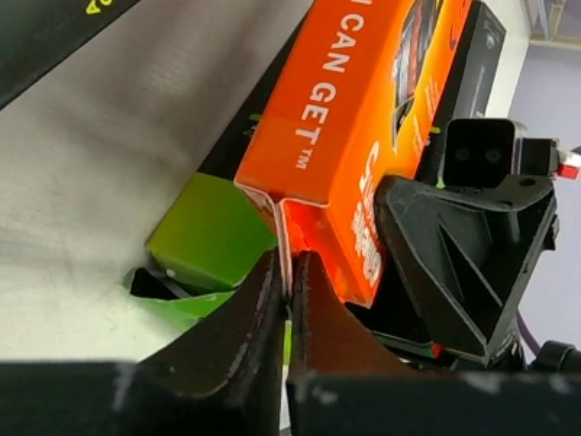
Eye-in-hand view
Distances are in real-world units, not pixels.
Input: Measure the spot at pixel (174, 157) to the spot at pixel (223, 16), straight line. Reply in plain English.
Output: The distance of the spot at pixel (174, 157) from the spot at pixel (223, 16) is about 69 mm.
Input: What's the depth of the spot at pixel (174, 157) in this frame? Reply in plain English.
Output: The spot at pixel (174, 157) has a depth from the camera of 260 mm.
Input: What margin of depth does the spot at pixel (249, 16) have over the spot at pixel (258, 288)? Reply in plain English.
Output: The depth of the spot at pixel (249, 16) exceeds that of the spot at pixel (258, 288) by 163 mm.
Input: Which is closer: the spot at pixel (287, 210), the spot at pixel (223, 16)? Reply in plain English.
Output: In the depth comparison of the spot at pixel (287, 210) and the spot at pixel (223, 16), the closer one is the spot at pixel (287, 210).
